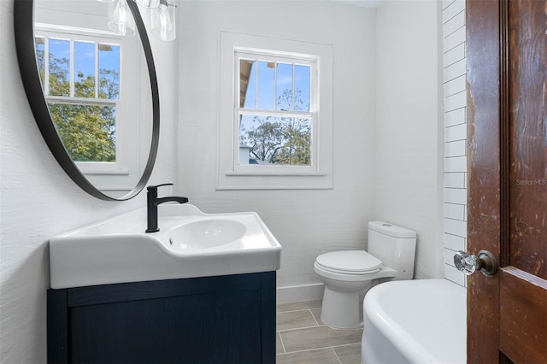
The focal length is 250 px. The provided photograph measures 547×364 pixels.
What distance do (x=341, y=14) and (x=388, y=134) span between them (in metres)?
1.16

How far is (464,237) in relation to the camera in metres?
1.51

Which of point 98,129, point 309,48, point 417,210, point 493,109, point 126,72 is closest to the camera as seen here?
point 493,109

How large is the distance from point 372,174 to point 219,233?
1.63 meters

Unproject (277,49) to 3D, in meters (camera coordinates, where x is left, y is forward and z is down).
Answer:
(-0.03, 2.13, -1.13)

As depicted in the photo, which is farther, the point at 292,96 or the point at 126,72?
the point at 292,96

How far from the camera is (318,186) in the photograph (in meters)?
2.20

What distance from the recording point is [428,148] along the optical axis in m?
1.73

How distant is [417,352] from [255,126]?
1.82 m

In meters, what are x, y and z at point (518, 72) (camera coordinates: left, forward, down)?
(-0.47, 0.48, -0.21)

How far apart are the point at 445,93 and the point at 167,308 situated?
1.96m

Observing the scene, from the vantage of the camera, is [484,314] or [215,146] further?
[215,146]

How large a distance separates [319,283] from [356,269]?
1.97 ft

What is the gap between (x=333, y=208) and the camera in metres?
2.24

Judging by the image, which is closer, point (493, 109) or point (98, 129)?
point (493, 109)

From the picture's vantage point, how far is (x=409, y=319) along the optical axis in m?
1.31

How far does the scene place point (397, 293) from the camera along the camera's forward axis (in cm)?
144

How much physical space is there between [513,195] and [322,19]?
226cm

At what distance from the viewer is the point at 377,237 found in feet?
6.56

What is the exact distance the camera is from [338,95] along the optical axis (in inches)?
88.7

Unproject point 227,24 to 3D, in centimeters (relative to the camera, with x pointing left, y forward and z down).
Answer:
(37, 204, -129)

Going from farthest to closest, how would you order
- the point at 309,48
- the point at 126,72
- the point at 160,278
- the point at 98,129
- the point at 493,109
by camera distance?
the point at 309,48 → the point at 126,72 → the point at 98,129 → the point at 160,278 → the point at 493,109

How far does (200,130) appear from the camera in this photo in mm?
2002
